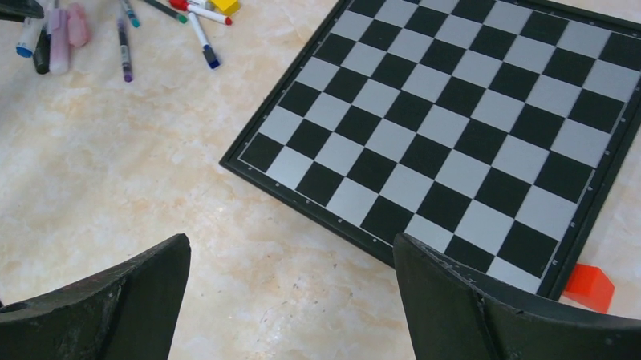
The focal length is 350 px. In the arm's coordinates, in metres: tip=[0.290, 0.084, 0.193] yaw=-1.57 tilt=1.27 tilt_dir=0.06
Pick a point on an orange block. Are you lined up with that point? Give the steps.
Orange block: pixel (589, 285)
Where the gripper would land if it went straight down: (331, 293)
Gap right in the image ≈ 0.197 m
Gap up in the image ≈ -0.002 m
Image right, in the arm's axes = (cos(yaw), sin(yaw)) = (cos(-1.57), sin(-1.57)) = (0.001, -1.000)
Image up, in the arm's axes = (-sin(yaw), cos(yaw)) = (1.000, 0.001)
Move = gap right * image right + gap up * image up = 0.197 * (0.001, -1.000) + (-0.002) * (1.000, 0.001) = (-0.002, -0.197) m
Target = tip + move = (0.290, 0.084) + (-0.002, -0.197) = (0.288, -0.113) m
Distance to move = sqrt((-0.002)^2 + (-0.197)^2) = 0.197 m
Lined up (within 0.02 m)? 0.197 >= 0.02, so no
